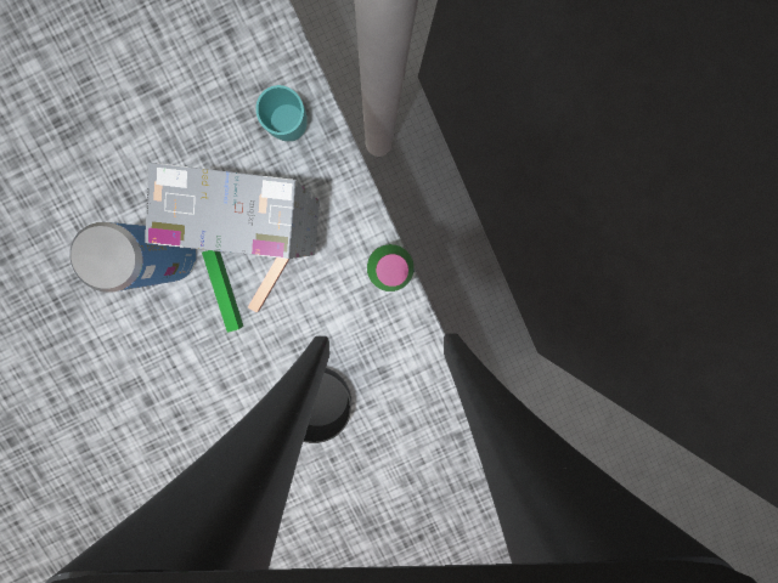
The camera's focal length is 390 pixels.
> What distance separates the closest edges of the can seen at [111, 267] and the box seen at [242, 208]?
24 mm
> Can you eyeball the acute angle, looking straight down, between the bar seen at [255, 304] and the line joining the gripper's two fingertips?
58°
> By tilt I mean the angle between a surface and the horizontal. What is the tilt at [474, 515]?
0°
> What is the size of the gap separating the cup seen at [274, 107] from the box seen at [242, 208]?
62 mm
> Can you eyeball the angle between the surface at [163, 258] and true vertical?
0°
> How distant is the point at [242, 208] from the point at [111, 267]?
146 mm
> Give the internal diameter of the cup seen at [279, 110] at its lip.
47 mm
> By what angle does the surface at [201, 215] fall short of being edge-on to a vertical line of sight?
90°
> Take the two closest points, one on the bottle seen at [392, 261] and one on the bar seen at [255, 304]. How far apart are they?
96 mm
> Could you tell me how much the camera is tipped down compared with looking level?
83°
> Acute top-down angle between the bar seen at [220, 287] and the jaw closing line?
76°
